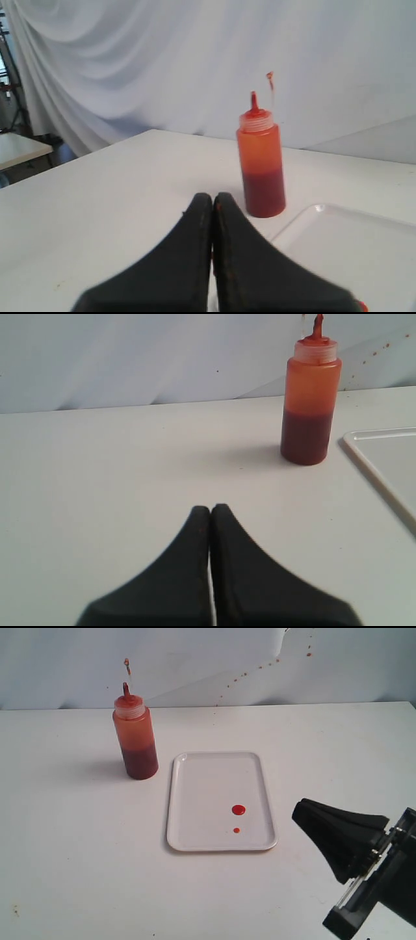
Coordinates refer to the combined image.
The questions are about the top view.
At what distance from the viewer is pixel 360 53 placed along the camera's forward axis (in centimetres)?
58.7

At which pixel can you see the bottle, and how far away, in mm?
(261, 166), 494 mm

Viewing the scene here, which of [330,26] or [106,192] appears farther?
[106,192]

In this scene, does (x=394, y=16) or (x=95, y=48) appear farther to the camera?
(x=95, y=48)

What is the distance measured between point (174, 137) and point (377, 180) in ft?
2.067

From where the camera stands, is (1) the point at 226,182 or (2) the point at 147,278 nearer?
(2) the point at 147,278

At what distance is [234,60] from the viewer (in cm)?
77.5

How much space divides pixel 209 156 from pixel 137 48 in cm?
42.1

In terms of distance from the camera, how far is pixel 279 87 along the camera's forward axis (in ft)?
2.383

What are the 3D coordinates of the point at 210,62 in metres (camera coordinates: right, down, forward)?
(0.007, -0.206, 0.826)

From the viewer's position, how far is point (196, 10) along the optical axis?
0.793 metres

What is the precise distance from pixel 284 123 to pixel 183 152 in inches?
11.54

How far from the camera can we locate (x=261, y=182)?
1.661ft

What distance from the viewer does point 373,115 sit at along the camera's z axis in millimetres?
618

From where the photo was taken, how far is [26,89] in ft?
5.372

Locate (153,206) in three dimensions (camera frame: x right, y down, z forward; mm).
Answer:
(-106, 128, 632)

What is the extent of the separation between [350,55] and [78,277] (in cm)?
59.5

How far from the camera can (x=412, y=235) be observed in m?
0.438
